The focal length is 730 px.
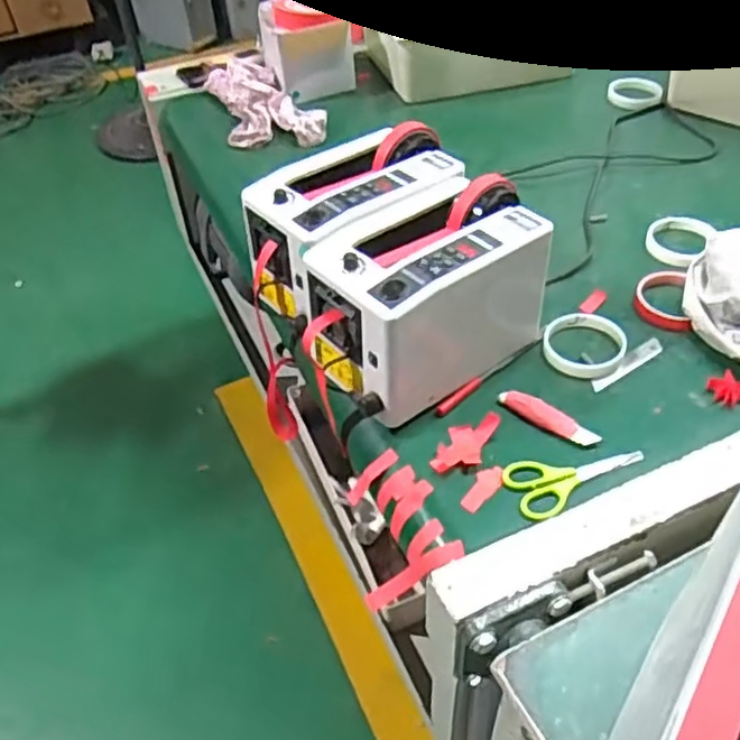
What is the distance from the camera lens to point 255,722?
128.8cm

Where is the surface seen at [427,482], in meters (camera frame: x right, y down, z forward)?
(0.052, 0.102, 0.663)

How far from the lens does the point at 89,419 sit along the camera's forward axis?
174.7 cm

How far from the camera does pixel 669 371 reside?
748mm

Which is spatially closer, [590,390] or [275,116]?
[590,390]

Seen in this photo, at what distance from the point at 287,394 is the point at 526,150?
53.3 centimetres

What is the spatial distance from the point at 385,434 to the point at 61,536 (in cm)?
108.0

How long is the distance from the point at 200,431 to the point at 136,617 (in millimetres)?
461

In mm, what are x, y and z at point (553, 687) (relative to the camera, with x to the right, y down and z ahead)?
(134, 233, 535)

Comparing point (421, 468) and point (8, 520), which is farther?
point (8, 520)

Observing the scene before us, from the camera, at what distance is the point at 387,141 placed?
0.807 m

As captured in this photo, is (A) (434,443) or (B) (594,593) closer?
(B) (594,593)

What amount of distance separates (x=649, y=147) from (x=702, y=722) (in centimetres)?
102.9

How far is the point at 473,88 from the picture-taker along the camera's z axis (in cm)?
122.1

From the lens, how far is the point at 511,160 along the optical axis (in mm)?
1135

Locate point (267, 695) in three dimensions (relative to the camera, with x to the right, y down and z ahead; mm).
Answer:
(-184, 584, 1309)

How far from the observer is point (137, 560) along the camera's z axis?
1.469 m

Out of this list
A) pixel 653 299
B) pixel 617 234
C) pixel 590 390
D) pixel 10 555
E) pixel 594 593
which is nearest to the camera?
pixel 594 593

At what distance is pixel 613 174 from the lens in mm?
1019

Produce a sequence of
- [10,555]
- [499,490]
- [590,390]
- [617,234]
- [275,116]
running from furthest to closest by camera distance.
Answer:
[10,555] > [275,116] > [617,234] > [590,390] > [499,490]

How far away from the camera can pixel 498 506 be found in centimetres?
63.9

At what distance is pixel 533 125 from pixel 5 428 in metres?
1.392

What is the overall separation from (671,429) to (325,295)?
34.8cm
